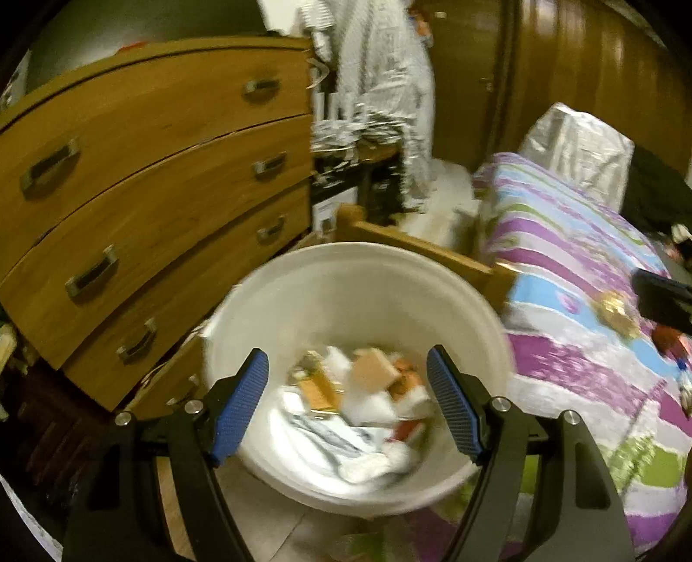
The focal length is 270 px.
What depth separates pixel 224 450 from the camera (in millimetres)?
62

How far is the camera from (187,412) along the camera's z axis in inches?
2.60

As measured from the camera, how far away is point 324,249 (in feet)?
0.904

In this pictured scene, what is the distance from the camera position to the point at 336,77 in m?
0.988

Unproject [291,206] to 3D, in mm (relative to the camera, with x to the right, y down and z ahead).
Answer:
(-149, -206, 709)

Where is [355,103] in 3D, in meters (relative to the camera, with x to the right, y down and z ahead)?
(0.040, -0.775, 0.978)

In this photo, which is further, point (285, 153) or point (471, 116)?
point (471, 116)

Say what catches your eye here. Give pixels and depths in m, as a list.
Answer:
- bin [355,286]: 0.301 m
- striped cloth [381,77]: 0.935 m
- dresser [151,182]: 0.318 m
- sponge [373,371]: 0.289 m

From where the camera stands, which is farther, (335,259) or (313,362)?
(313,362)

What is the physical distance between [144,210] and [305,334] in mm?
327

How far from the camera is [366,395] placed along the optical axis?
297mm

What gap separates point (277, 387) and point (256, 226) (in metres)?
0.420

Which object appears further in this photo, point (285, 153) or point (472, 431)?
point (285, 153)

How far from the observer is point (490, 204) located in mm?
638

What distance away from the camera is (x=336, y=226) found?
13.58 inches

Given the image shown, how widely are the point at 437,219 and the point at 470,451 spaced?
1.482 meters

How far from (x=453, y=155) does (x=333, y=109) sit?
1.730 m

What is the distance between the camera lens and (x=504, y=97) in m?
1.456
